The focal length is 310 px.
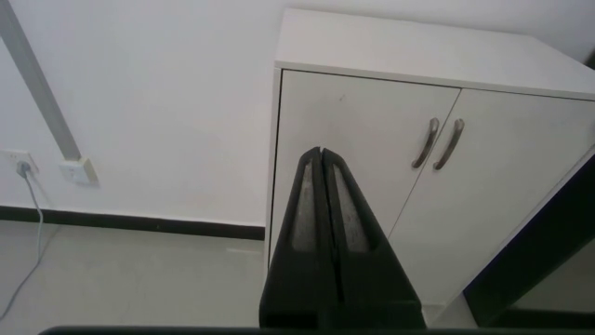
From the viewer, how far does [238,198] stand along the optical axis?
0.89 metres

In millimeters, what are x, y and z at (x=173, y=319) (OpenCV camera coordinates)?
(-323, 391, 800)

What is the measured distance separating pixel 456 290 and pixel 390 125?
20.88 inches

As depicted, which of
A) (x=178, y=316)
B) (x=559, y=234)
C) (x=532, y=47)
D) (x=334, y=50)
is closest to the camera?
(x=334, y=50)

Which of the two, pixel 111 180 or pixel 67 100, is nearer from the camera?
pixel 67 100

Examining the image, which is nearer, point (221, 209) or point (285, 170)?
point (285, 170)

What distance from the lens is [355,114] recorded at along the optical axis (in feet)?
1.31

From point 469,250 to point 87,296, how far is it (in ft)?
3.15

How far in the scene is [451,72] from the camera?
0.39 metres

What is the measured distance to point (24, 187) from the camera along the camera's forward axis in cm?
88.3

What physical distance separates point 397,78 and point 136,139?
65.1 centimetres

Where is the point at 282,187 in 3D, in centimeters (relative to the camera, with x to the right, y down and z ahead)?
(-2.3, 2.6, 48.2)

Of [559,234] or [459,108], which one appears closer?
[459,108]

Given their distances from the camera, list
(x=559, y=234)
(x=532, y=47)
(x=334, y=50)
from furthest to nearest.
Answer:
1. (x=559, y=234)
2. (x=532, y=47)
3. (x=334, y=50)

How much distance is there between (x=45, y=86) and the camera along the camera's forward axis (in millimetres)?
667

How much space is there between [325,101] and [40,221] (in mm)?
1052

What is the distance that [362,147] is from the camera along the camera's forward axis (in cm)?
43.6

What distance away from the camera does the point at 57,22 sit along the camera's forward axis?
589 millimetres

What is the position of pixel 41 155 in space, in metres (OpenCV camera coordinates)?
(-0.673, -0.038, 0.804)

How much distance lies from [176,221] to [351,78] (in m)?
0.77

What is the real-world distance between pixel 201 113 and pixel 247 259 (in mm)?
477

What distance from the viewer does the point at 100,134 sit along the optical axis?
2.465 feet

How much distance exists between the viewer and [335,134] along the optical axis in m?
0.42
